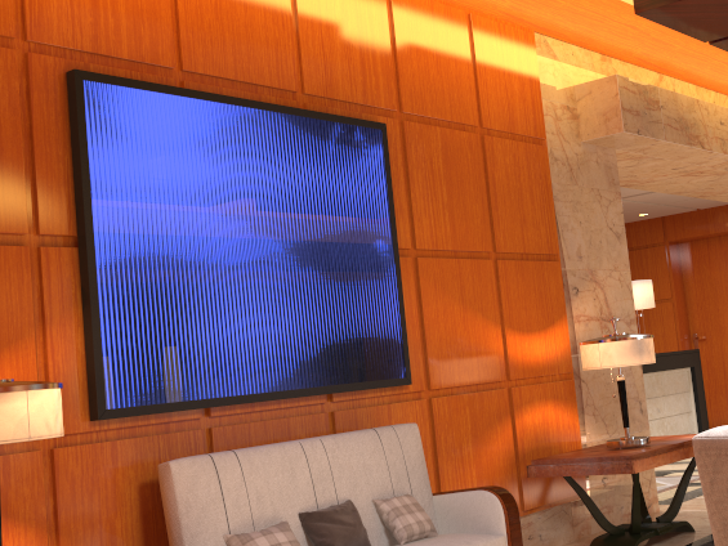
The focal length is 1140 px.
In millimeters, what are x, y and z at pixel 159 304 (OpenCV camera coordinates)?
(-875, 134, 5032)

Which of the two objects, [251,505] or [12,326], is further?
[251,505]

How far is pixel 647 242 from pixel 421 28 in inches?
390

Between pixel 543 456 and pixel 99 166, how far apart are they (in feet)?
11.7

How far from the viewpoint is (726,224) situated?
49.8 feet

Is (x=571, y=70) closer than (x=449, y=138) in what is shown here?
No

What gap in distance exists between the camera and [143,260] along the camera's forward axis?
500 cm

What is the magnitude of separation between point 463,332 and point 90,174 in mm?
2646

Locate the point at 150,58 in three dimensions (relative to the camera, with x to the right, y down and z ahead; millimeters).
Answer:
(-958, -968, 5244)

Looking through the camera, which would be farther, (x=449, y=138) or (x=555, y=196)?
(x=555, y=196)

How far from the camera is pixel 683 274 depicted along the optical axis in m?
16.0

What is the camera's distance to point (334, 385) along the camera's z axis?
576 centimetres

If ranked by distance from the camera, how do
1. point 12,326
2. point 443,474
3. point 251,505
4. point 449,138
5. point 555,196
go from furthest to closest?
1. point 555,196
2. point 449,138
3. point 443,474
4. point 251,505
5. point 12,326

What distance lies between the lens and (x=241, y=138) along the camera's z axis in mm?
5526

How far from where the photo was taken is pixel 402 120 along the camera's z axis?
6601mm

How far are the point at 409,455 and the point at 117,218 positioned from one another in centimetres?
189

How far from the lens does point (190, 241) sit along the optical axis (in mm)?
5203

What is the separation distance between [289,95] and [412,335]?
1.49m

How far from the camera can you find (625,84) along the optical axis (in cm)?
808

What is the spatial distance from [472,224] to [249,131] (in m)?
1.87

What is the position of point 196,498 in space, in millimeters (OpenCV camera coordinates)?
(-674, 918, 4757)

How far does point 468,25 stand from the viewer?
23.8ft

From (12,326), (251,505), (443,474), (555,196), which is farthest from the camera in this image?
(555,196)
